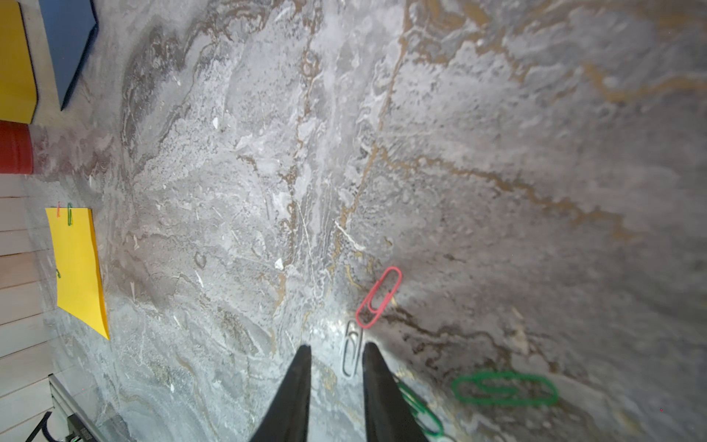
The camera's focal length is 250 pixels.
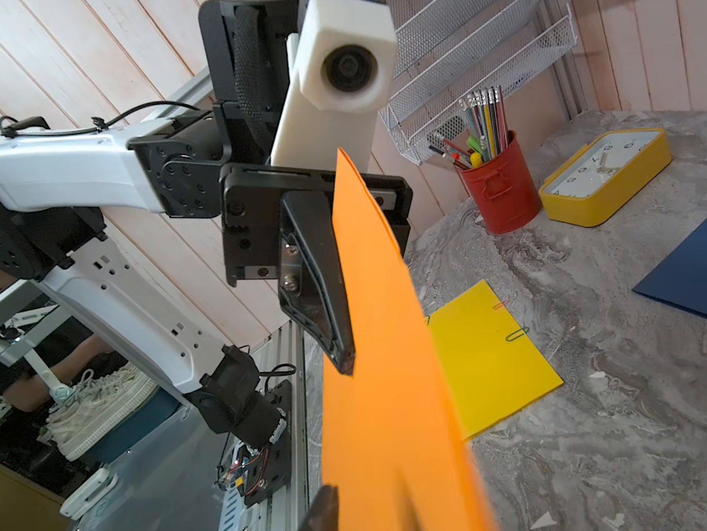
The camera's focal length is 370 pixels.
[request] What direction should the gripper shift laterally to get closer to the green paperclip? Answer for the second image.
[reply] right
